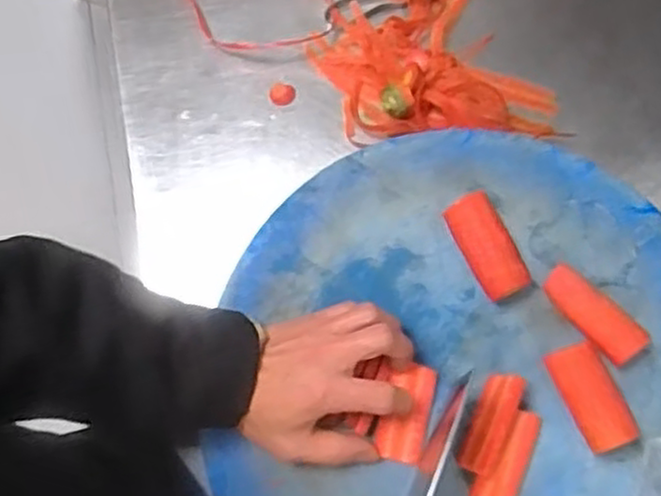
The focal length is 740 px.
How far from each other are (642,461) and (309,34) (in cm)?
47.5

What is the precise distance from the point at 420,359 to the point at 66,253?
0.852 feet

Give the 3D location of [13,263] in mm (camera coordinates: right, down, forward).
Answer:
(-180, 8, 450)

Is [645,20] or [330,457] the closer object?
[330,457]

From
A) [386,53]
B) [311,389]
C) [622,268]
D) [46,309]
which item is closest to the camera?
[46,309]

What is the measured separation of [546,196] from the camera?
0.598 m

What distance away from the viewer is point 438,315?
581 millimetres

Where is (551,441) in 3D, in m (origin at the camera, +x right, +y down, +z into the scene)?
(0.165, 0.144, 0.554)

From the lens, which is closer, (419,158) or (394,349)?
(394,349)

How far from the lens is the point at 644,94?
0.692 metres

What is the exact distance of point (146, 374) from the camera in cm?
47.8

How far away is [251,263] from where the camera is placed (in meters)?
0.595

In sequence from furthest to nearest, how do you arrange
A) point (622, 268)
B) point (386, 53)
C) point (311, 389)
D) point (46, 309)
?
point (386, 53)
point (622, 268)
point (311, 389)
point (46, 309)

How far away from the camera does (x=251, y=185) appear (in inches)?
27.88

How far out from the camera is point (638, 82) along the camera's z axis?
2.281 feet

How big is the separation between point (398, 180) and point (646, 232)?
0.683ft

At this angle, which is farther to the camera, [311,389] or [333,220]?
[333,220]

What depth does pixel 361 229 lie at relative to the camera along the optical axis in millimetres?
601

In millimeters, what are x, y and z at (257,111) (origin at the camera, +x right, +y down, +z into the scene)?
(-68, -129, 705)

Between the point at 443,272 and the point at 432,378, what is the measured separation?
0.083 meters

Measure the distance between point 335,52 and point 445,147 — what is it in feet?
0.548

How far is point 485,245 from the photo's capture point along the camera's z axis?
55.8 cm

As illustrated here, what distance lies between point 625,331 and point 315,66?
0.373 meters
